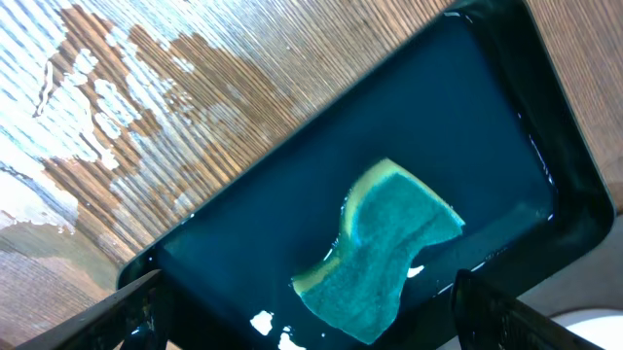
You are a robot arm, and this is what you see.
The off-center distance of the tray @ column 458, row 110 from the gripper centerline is 0.095 meters to the right.
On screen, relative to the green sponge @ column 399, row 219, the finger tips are lower.
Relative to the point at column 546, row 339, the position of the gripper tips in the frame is higher.
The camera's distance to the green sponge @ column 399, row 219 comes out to 0.193 meters.
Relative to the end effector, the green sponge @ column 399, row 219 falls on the right.
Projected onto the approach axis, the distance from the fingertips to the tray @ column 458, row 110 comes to 0.130 meters.
